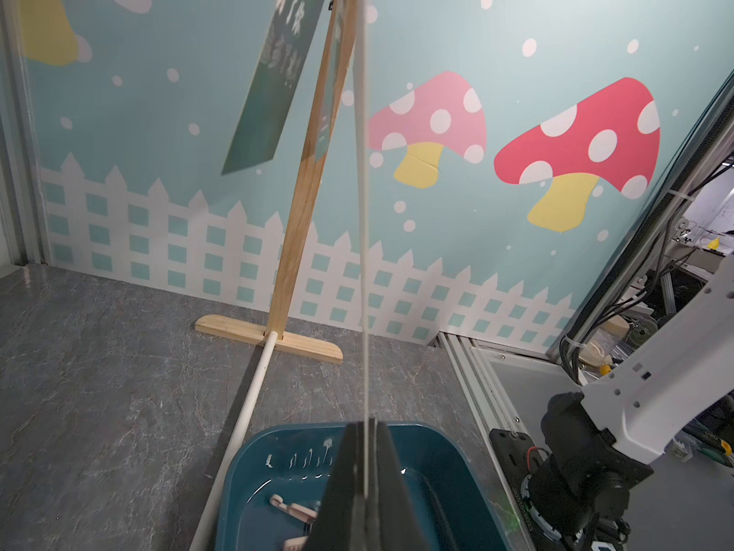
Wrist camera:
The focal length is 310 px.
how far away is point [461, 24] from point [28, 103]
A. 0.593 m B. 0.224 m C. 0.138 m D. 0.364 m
A
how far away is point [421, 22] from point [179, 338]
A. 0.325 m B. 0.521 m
B
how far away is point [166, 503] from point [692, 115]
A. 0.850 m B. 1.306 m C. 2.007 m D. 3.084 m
A
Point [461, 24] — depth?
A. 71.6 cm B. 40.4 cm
B
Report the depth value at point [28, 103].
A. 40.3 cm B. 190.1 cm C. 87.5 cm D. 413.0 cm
A
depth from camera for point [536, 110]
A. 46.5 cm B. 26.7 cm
A
